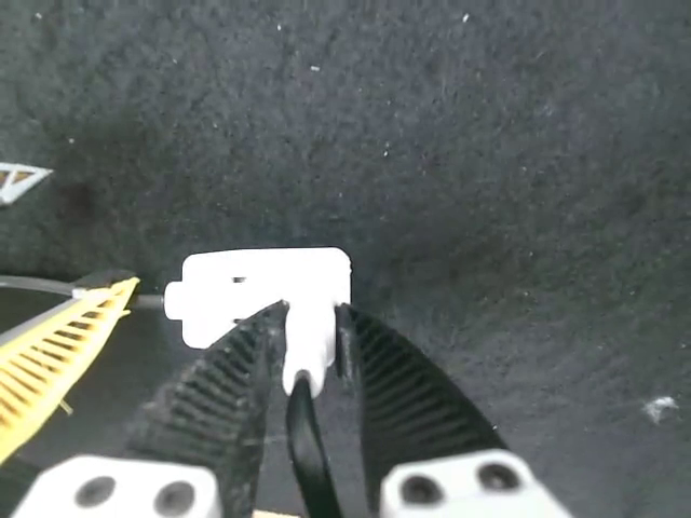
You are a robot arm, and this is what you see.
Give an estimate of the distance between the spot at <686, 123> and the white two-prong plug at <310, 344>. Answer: 0.112 metres.
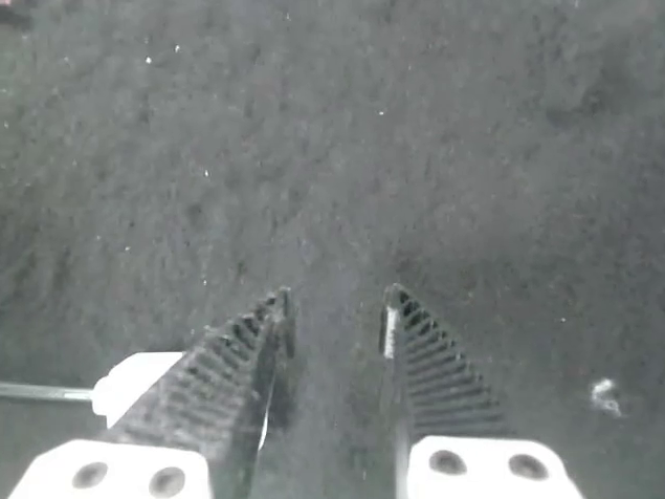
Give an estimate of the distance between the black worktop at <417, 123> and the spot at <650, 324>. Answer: 0.104 metres.
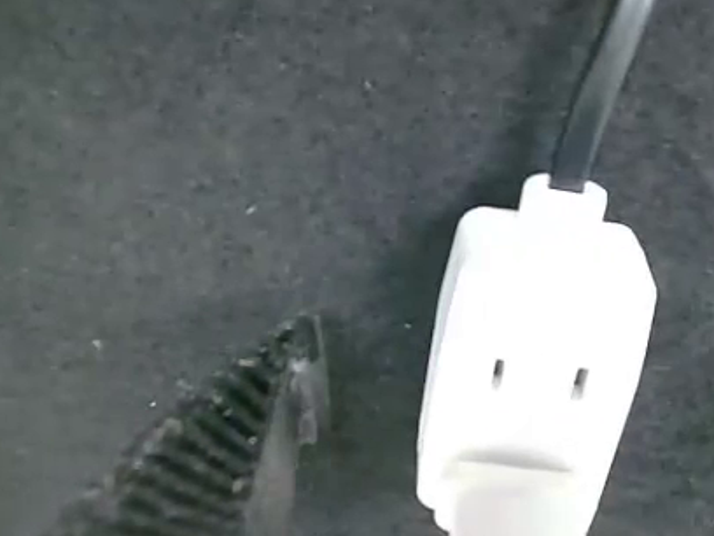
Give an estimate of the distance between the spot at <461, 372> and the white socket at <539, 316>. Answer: 0.014 metres.
